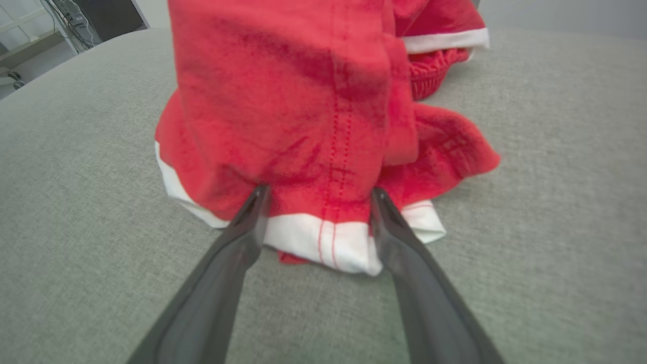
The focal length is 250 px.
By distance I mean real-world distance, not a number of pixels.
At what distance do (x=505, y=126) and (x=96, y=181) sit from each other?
0.826ft

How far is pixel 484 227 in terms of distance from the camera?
0.100 metres

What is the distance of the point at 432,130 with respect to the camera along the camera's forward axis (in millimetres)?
96

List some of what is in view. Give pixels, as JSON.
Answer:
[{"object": "white hem band", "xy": [313, 237]}]

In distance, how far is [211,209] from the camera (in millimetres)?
108

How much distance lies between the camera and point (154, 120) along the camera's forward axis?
7.47 inches

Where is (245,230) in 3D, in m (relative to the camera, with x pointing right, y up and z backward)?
(-0.025, -0.017, -0.081)

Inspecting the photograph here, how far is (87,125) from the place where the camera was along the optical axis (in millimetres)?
207

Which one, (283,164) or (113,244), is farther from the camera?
(113,244)

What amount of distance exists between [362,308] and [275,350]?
34mm

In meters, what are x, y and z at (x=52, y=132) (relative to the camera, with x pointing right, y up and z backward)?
(-0.245, 0.043, -0.214)

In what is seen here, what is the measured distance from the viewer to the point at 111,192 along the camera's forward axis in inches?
5.84

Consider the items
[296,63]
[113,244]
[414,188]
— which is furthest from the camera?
[113,244]

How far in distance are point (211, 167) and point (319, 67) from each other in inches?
2.20

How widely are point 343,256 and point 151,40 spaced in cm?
44.5

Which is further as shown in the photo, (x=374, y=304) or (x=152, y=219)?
(x=152, y=219)

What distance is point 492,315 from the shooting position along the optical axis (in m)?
0.082

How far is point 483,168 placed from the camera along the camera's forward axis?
0.094m
